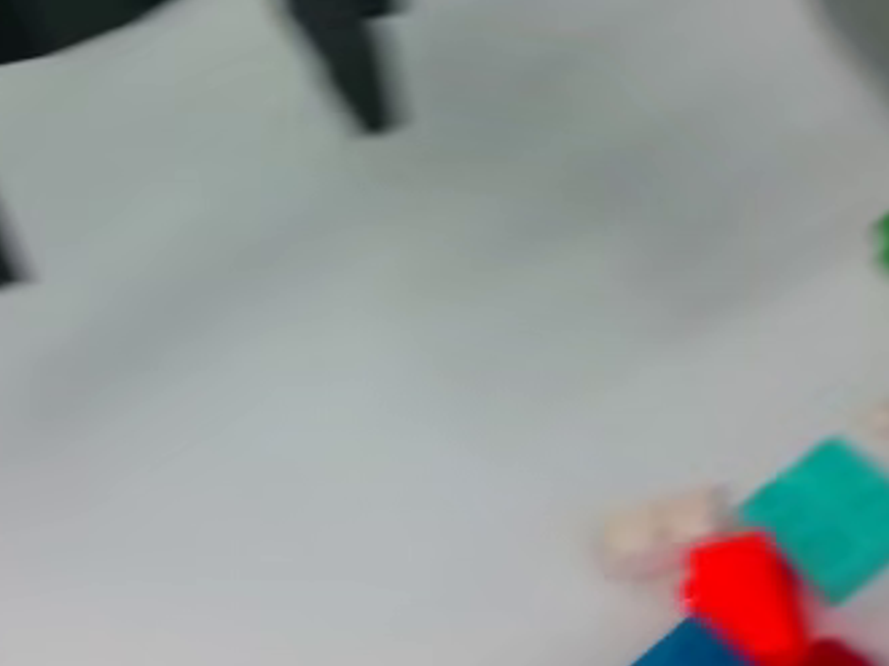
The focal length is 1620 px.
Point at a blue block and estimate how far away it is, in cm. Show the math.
Position in the image: (836, 516)
Edge pixels: (790, 468), (888, 563)
Span in pixels = sqrt((888 - 790)^2 + (563 - 468)^2) = 136 px
Physical span ≈ 3.1 cm
Distance = focal length * physical span / span in pixels = 1620 * 3.1 / 136 = 36.9 cm
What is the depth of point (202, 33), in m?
0.716
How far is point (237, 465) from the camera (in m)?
0.499
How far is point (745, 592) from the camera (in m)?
0.372
